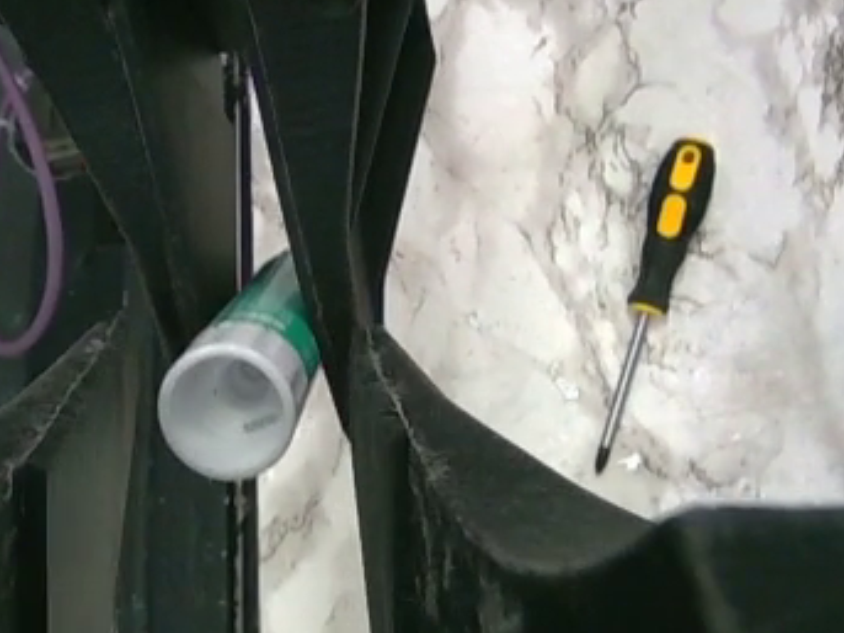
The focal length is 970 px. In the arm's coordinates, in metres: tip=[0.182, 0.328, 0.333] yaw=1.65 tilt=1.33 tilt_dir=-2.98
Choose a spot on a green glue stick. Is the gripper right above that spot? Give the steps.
Green glue stick: at (232, 397)
Where the gripper would land: (243, 345)
Offset right in the picture: about 0.004 m
Offset up in the picture: about -0.012 m
Picture right, in the arm's axes = (cos(yaw), sin(yaw)) = (cos(1.65), sin(1.65)) = (-0.079, 0.997)
Picture up, in the arm's axes = (-sin(yaw), cos(yaw)) = (-0.997, -0.079)
Move = offset right * picture right + offset up * picture up = 0.004 * (-0.079, 0.997) + (-0.012) * (-0.997, -0.079) = (0.012, 0.005) m
Goal = tip + move = (0.182, 0.328) + (0.012, 0.005) = (0.194, 0.333) m
Distance to move = sqrt(0.012^2 + 0.005^2) = 0.013 m
Lined up (within 0.02 m)? 0.013 < 0.02, so yes
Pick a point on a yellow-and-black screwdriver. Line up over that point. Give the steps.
Yellow-and-black screwdriver: at (685, 176)
Where the gripper would land: (243, 345)
Offset right in the picture: about 0.097 m
Offset up in the picture: about 0.154 m
Picture right, in the arm's axes = (cos(yaw), sin(yaw)) = (cos(1.65), sin(1.65)) = (-0.079, 0.997)
Picture up, in the arm's axes = (-sin(yaw), cos(yaw)) = (-0.997, -0.079)
Move = offset right * picture right + offset up * picture up = 0.097 * (-0.079, 0.997) + 0.154 * (-0.997, -0.079) = (-0.161, 0.085) m
Goal = tip + move = (0.182, 0.328) + (-0.161, 0.085) = (0.021, 0.413) m
Distance to move = sqrt((-0.161)^2 + 0.085^2) = 0.182 m
Lined up to begin with (within 0.02 m)? 0.182 >= 0.02, so no
